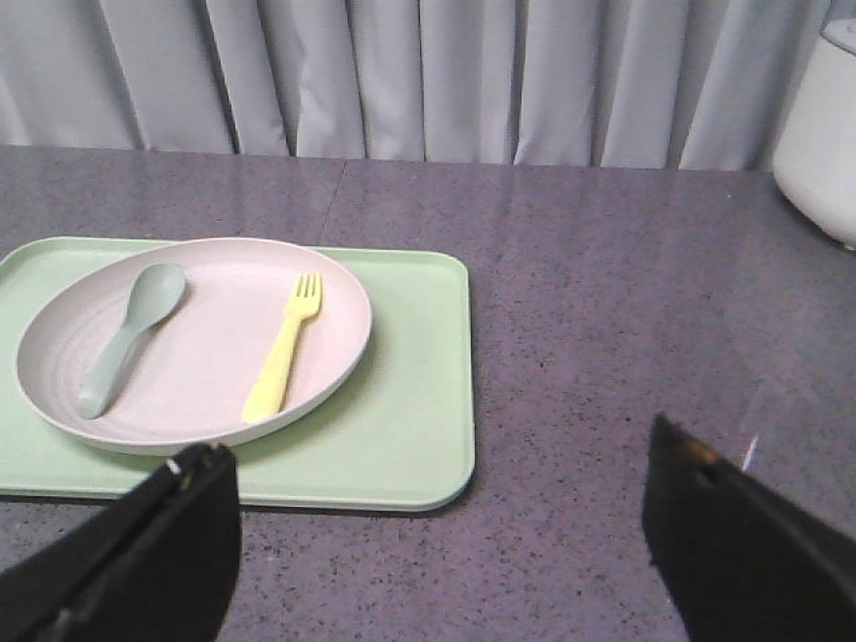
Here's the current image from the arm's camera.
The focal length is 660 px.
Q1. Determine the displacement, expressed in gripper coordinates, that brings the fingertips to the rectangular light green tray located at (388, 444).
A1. 2.6 centimetres to the left, 14.5 centimetres down, 24.1 centimetres forward.

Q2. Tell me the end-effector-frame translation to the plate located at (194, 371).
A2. 15.9 centimetres to the left, 12.6 centimetres down, 30.0 centimetres forward.

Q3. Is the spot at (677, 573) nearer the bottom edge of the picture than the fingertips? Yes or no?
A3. Yes.

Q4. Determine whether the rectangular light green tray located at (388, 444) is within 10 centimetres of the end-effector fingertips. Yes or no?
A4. No.

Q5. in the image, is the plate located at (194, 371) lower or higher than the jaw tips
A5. Higher.

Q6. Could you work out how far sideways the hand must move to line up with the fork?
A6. 10.5 centimetres to the left.

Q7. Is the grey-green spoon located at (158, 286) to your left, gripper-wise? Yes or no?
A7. Yes.

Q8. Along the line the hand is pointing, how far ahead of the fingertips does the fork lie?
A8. ~27.1 centimetres.

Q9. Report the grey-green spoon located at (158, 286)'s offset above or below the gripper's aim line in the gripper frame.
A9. 9.3 centimetres down.

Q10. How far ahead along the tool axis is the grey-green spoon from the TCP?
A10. ~38.0 centimetres.

